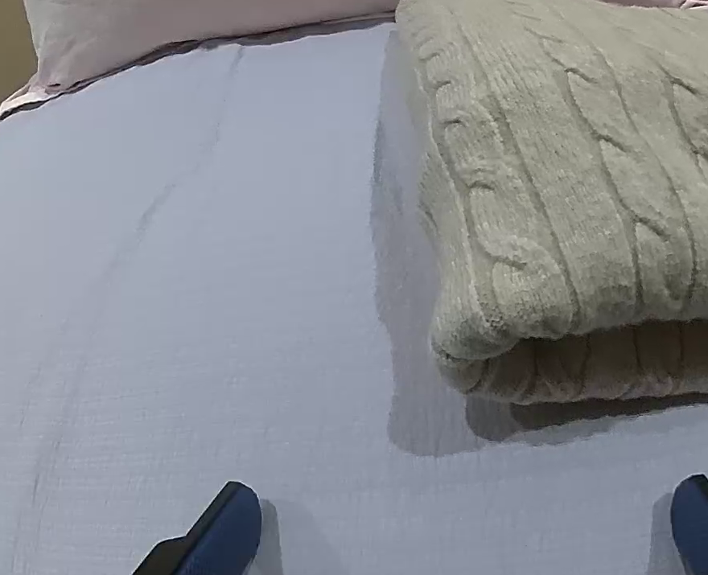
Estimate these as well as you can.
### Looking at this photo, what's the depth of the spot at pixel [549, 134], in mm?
Somewhere near 92 millimeters.

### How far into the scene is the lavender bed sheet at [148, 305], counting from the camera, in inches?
It's about 6.6 inches away.

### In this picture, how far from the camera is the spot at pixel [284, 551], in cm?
It's about 10.8 centimeters away.

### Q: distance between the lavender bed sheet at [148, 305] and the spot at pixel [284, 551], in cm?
Looks like 9.9 centimeters.

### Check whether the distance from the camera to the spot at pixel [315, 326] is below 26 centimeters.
Yes

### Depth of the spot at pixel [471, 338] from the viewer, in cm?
Close to 8.9 centimeters.

